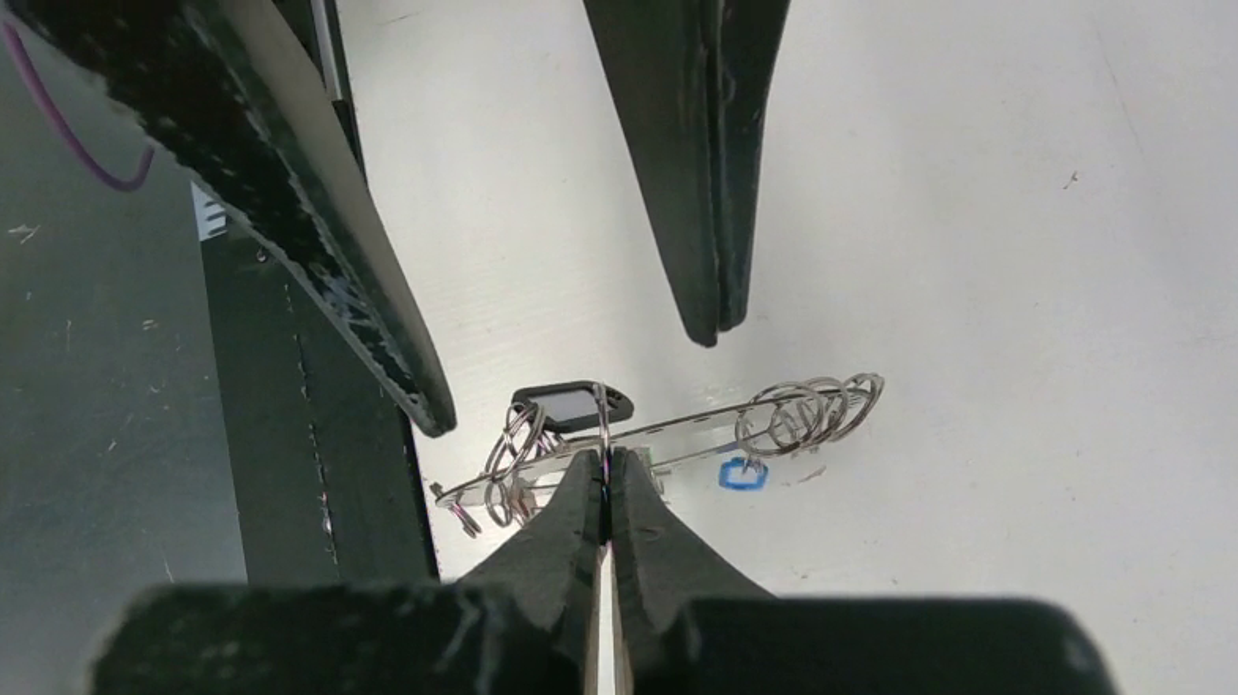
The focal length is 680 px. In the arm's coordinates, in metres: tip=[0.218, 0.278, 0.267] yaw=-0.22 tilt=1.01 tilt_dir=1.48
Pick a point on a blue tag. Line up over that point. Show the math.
Blue tag: pixel (738, 465)
Spot straight below the gripper: (697, 463)
Gap right in the picture ≈ 0.024 m
Gap up in the picture ≈ -0.001 m
Picture right, in the arm's axes = (cos(yaw), sin(yaw)) = (cos(-0.22), sin(-0.22)) = (0.976, -0.218)
Picture up, in the arm's axes = (-sin(yaw), cos(yaw)) = (0.218, 0.976)
Move = gap right × picture right + gap up × picture up = 0.024 × (0.976, -0.218) + (-0.001) × (0.218, 0.976) = (0.023, -0.006) m
New position = tip + move = (0.218, 0.278) + (0.023, -0.006) = (0.241, 0.272) m
Length of the move = √(0.023² + (-0.006)²) = 0.024 m
Lined up already (within 0.02 m)? 0.024 ≥ 0.02, so no
